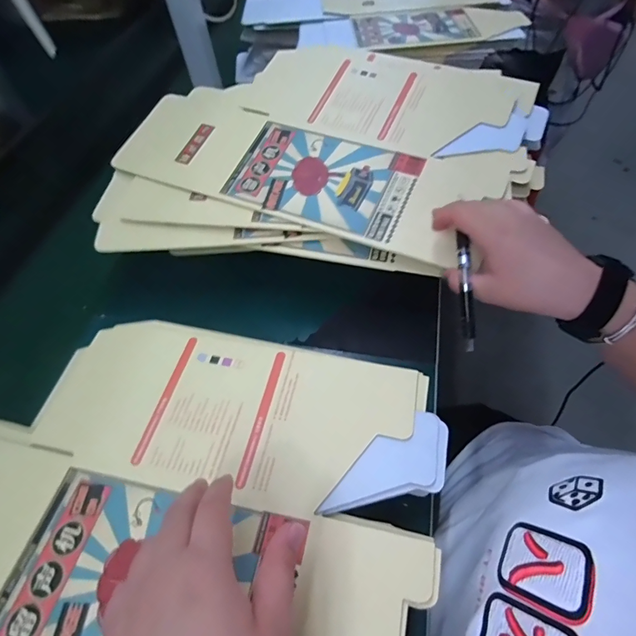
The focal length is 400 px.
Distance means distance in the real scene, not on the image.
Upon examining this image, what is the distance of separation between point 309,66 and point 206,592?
0.617 meters

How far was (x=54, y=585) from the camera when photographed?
0.298 m

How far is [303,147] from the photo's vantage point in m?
0.499

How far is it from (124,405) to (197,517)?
0.636ft

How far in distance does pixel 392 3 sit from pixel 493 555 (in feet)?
3.037

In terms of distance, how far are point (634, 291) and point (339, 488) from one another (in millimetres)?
290

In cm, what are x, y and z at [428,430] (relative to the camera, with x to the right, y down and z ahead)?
(9.9, 10.0, 35.8)

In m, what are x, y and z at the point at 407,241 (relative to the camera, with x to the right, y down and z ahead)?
(0.095, -0.082, 0.426)

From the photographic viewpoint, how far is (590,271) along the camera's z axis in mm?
334

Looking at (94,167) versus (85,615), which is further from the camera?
(94,167)

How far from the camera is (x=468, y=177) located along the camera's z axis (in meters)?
0.464

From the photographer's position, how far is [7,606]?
0.290 metres

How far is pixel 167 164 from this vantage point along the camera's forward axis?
20.04 inches

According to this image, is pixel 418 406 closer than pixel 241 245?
Yes

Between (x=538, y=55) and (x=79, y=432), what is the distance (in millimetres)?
1280

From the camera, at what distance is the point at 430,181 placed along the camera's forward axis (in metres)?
0.460

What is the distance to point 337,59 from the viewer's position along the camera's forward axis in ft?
1.841

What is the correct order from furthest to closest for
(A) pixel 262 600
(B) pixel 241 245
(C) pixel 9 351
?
(C) pixel 9 351, (B) pixel 241 245, (A) pixel 262 600

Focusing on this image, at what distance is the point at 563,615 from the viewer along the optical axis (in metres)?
0.213

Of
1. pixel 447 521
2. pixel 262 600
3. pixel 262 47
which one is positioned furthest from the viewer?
pixel 262 47

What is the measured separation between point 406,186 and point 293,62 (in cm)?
28.0

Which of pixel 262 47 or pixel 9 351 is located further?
pixel 262 47

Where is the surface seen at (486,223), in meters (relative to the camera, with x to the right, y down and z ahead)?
(0.150, -0.084, 0.357)
